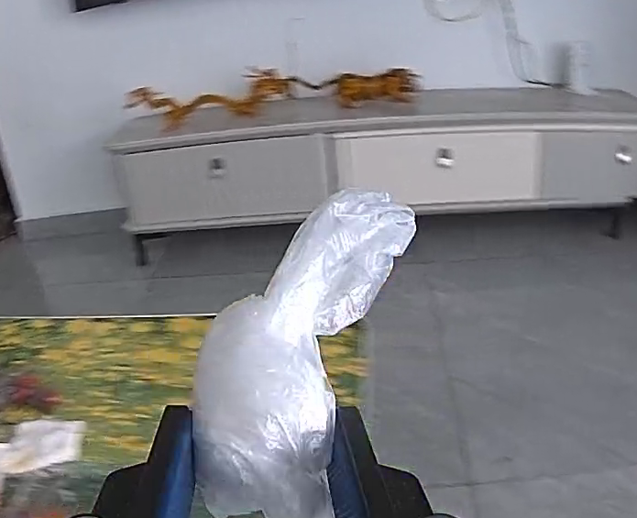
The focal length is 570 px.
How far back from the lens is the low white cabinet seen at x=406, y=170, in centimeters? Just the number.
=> 153.9
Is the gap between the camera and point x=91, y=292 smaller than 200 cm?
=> Yes.
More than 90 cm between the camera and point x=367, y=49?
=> Yes.
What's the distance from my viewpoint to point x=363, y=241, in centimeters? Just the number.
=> 13.8
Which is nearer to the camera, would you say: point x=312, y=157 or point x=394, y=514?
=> point x=394, y=514
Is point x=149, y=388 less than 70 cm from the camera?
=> Yes.
